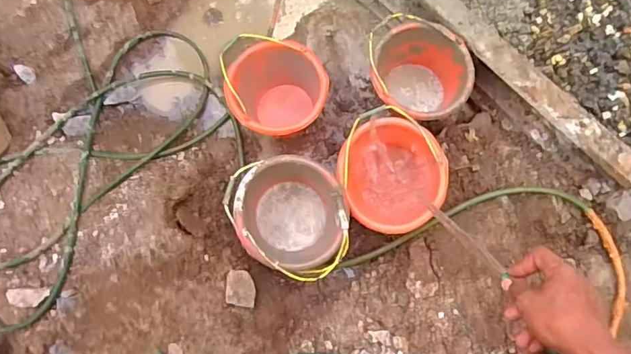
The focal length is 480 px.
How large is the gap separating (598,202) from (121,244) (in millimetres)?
1380

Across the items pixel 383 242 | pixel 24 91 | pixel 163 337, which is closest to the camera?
pixel 163 337

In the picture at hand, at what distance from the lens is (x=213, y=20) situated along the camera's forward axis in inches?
69.22

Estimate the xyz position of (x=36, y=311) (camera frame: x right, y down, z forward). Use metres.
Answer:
(-0.826, 0.398, 1.437)

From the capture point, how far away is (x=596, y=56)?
1377 mm

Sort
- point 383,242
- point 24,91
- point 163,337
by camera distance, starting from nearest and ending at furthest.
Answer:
1. point 163,337
2. point 383,242
3. point 24,91

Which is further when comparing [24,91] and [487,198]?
[24,91]

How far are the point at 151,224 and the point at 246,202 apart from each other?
1.131 ft

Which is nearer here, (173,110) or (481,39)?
(481,39)

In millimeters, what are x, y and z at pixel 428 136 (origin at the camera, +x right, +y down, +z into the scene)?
(303, -108, 1271)

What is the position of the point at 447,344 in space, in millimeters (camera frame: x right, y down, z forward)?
(368, 468, 1336)

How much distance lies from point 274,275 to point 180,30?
96.6 cm

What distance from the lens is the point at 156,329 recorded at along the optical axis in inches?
53.43

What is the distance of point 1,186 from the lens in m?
1.512

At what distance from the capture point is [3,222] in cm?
148.7

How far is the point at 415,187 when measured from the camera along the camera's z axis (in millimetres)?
1417

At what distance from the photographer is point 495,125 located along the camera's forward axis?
4.922ft

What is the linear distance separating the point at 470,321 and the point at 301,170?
0.630 metres

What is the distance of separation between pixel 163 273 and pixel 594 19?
56.55 inches

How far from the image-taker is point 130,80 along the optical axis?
1648 mm

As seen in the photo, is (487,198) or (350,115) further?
(350,115)

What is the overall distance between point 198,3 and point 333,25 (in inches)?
20.60

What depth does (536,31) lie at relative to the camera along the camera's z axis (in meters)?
1.409
